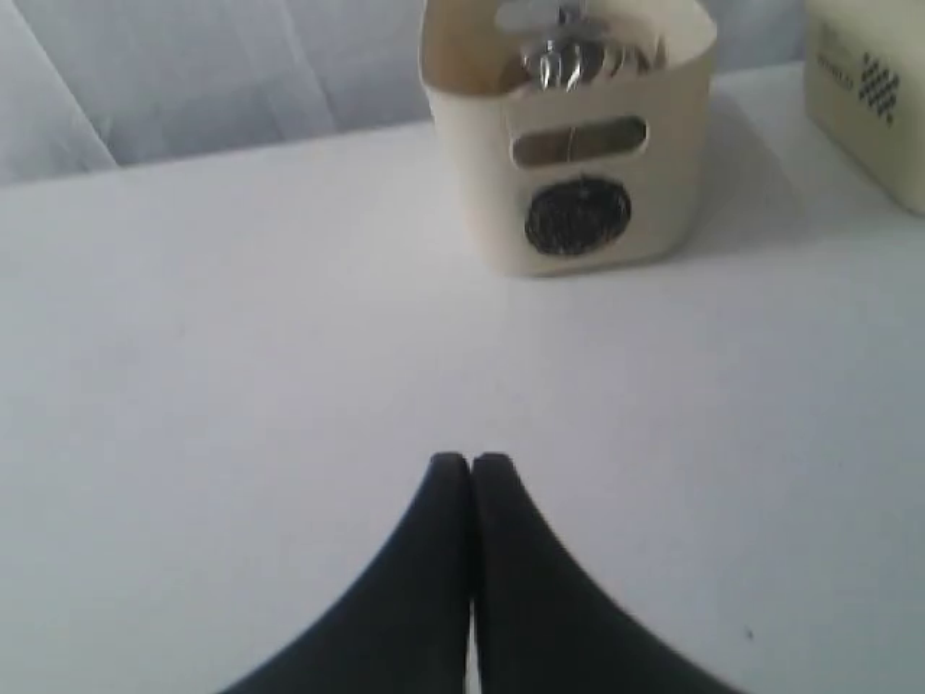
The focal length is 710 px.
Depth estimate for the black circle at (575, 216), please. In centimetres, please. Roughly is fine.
45
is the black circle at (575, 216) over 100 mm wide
No
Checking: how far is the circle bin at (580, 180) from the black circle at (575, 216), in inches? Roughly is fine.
1
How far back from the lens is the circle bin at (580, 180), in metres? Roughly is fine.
0.43
